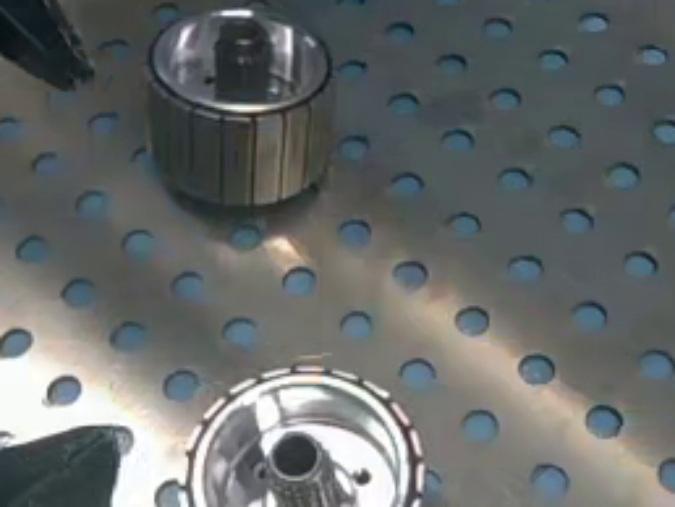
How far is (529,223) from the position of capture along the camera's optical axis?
0.23 metres

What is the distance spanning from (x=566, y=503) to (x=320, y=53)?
102mm

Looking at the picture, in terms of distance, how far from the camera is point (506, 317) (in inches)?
8.36

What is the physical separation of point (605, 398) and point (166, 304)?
0.299ft

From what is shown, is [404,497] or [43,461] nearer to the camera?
[43,461]

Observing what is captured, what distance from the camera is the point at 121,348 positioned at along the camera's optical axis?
0.21m

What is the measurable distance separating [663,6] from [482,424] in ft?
0.41

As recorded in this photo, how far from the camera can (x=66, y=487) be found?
8.7 cm

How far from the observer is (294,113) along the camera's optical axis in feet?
0.69

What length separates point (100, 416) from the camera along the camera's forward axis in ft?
0.66

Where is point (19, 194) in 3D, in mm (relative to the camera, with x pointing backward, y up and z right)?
(-231, 13, -70)

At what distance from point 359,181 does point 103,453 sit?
141mm

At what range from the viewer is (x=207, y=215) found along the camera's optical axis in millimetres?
228

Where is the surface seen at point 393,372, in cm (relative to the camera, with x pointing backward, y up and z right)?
(-20.6, -2.4, 1.1)

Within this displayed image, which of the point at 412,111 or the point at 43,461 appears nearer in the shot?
the point at 43,461

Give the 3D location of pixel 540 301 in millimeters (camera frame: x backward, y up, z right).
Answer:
(-214, -10, 42)

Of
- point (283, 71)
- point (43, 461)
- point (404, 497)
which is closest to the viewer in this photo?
point (43, 461)

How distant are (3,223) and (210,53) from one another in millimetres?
59

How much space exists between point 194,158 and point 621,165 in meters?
0.10

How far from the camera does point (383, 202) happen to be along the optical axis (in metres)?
0.23

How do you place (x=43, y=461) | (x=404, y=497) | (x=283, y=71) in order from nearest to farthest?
(x=43, y=461) < (x=404, y=497) < (x=283, y=71)

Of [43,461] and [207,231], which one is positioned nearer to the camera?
[43,461]

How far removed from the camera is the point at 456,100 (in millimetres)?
244
